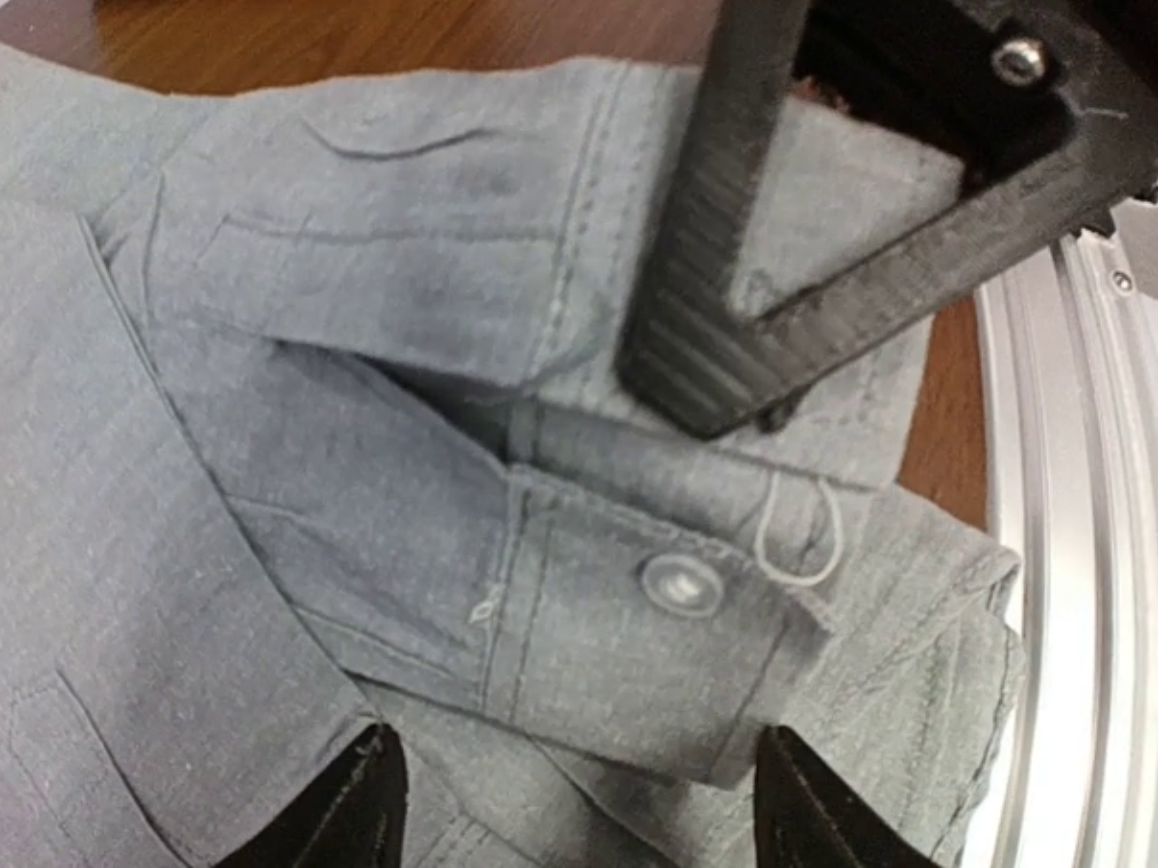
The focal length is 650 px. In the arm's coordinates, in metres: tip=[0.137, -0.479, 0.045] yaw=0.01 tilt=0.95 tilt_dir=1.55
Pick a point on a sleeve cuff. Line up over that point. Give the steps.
Sleeve cuff: at (653, 659)
Where the gripper would land: (573, 763)
Error right in the image ≈ 0.011 m
Error up in the image ≈ 0.016 m
Image right, in the arm's axes = (cos(yaw), sin(yaw)) = (cos(0.01), sin(0.01)) = (1.000, 0.010)
Image up, in the arm's axes = (-sin(yaw), cos(yaw)) = (-0.010, 1.000)
Move = error right × image right + error up × image up = 0.011 × (1.000, 0.010) + 0.016 × (-0.010, 1.000) = (0.011, 0.016) m
Goal = tip + move = (0.137, -0.479) + (0.011, 0.016) = (0.148, -0.463) m
Distance to move = √(0.011² + 0.016²) = 0.019 m
Lined up already (within 0.02 m)? 0.019 < 0.02, so yes
